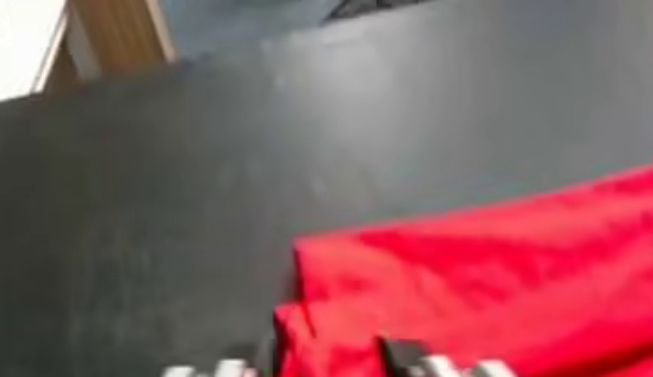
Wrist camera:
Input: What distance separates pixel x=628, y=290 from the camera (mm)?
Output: 273 mm.
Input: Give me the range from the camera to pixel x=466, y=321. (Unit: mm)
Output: 281 mm.
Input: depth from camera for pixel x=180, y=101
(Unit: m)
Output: 0.534 m.
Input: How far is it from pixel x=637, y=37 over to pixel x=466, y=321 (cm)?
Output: 35.3 cm.
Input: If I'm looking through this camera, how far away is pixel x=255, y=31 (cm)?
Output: 272.2 cm.
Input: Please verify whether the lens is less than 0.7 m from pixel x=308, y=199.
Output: Yes.
